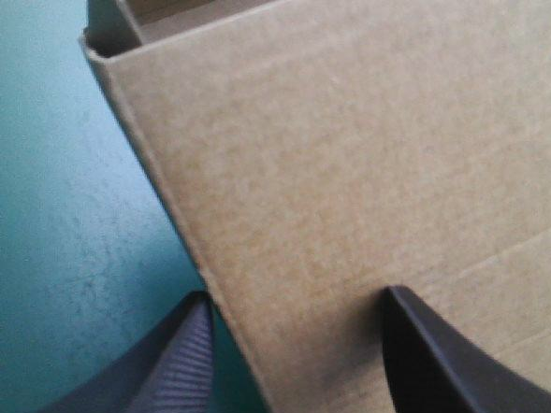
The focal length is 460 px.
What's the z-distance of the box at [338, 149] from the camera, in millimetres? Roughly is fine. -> It's 100 millimetres away.
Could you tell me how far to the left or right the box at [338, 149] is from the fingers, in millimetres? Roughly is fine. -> Roughly 8 millimetres to the right for the box at [338, 149].
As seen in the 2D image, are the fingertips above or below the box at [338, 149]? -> The fingertips appear below the box at [338, 149] in the 2D image.
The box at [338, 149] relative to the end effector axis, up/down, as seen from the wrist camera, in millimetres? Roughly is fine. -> Move 47 millimetres up.
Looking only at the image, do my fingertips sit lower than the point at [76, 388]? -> No.
